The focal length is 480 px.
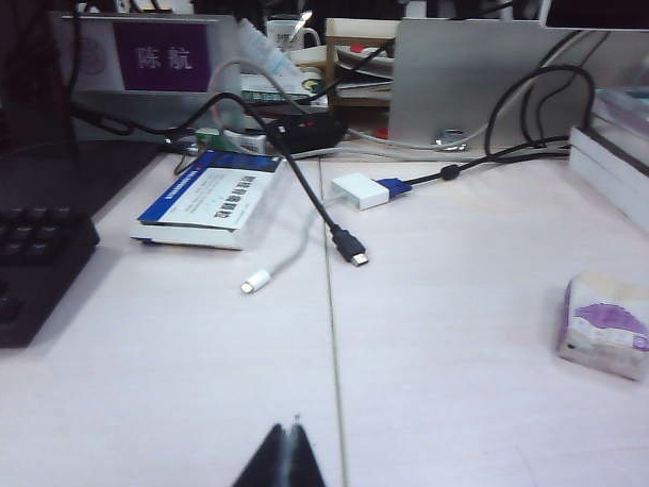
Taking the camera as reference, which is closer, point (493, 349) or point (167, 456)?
point (167, 456)

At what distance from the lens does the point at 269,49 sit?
2.277 feet

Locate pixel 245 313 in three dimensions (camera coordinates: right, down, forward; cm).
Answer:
(-5.8, 5.1, 35.2)

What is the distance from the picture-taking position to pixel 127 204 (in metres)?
0.50

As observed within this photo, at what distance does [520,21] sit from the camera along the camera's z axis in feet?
1.89

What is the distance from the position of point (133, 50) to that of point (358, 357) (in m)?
0.48

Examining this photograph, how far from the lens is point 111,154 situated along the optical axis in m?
0.59

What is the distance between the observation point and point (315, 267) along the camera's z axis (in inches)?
15.98

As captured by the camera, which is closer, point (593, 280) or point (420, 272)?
point (593, 280)

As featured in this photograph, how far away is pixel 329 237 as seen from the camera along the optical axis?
449mm

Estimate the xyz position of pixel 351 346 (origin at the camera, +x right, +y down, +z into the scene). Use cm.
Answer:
(1.8, 6.9, 32.3)

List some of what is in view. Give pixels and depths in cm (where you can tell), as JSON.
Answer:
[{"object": "keyboard", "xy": [28, 268], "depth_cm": 34.9}, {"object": "white plug", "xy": [253, 280], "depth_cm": 38.2}, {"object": "black cable plug", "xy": [349, 248]}, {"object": "long flat white-and-blue packet", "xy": [210, 199], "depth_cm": 46.8}, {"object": "white adapter", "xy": [360, 189], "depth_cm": 51.6}]

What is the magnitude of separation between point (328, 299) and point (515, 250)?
189 millimetres

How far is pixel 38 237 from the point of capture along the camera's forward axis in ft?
1.21

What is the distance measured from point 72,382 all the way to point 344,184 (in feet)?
1.07

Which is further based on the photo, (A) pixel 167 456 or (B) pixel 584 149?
(B) pixel 584 149

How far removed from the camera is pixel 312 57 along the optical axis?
835 millimetres

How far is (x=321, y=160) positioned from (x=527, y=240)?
0.915 feet
